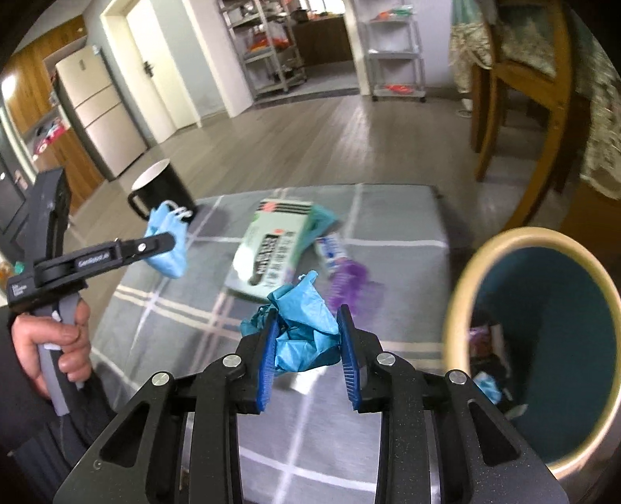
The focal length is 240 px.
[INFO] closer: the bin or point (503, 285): the bin
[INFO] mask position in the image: (170, 261)
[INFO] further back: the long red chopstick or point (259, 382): no long red chopstick in view
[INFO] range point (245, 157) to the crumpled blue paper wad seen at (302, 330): 115.3 cm
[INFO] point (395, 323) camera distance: 20.3 cm
